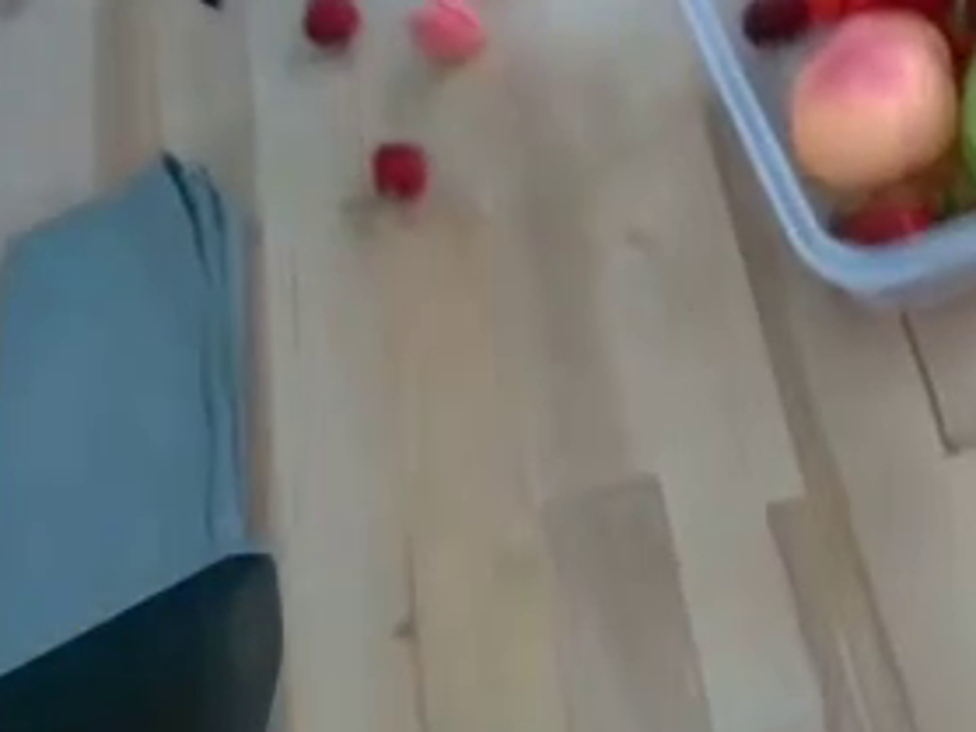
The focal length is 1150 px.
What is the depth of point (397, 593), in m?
0.377
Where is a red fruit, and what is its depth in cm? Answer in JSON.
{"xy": [330, 12], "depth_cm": 46.6}
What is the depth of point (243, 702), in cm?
9.5
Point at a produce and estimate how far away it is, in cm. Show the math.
Location: (876, 85)
Edges: (874, 12), (874, 187)
Apparent size = 187 - 12 = 175 px
Physical size ~ 5.5 cm
Depth = focal length * physical size / apparent size = 1150 * 5.5 / 175 = 36.1 cm
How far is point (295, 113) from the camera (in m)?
0.467
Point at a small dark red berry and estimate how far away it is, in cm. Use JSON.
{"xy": [774, 22], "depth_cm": 40.2}
